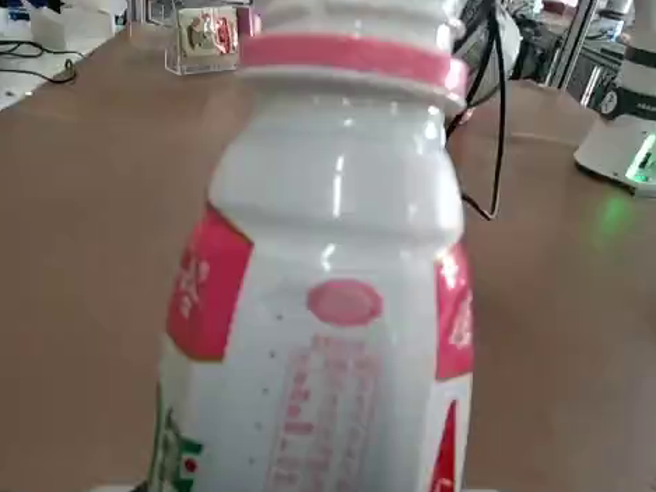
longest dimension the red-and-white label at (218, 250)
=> 2.3 cm
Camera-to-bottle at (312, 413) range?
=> 8.7 cm
